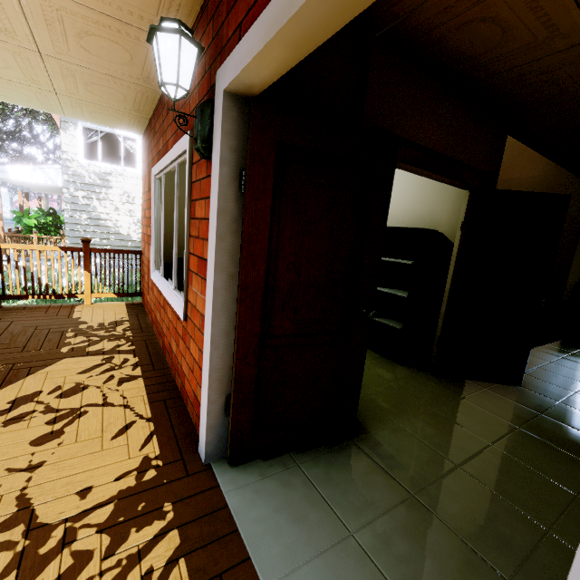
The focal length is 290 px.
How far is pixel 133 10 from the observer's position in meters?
1.92

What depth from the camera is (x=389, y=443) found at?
2170mm

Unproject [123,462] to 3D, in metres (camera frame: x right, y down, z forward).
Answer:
(-1.01, 1.05, 1.76)

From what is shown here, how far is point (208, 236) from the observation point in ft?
5.41

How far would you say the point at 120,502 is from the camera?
151cm

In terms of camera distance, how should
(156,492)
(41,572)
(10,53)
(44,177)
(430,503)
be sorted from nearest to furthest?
(41,572), (156,492), (430,503), (10,53), (44,177)

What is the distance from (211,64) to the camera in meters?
1.68

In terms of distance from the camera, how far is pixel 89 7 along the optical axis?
6.35 feet

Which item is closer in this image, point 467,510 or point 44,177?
point 467,510

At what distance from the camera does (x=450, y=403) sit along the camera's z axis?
2.83 metres

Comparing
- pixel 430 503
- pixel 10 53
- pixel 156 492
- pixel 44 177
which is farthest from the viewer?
pixel 44 177

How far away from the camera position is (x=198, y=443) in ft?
6.49

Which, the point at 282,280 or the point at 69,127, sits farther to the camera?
the point at 69,127

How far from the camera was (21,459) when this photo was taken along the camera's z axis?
1.72 m

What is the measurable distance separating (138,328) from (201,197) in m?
2.79

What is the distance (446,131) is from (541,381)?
322 cm

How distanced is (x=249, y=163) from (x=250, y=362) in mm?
1108

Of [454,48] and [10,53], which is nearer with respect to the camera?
[454,48]

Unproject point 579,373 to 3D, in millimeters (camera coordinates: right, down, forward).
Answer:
(3929, 1138, 3936)

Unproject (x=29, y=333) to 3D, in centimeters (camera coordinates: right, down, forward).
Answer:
(-309, 52, 344)

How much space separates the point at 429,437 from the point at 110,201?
1308cm

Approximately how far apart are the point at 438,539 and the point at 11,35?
4.57 m

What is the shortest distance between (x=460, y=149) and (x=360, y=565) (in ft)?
10.3
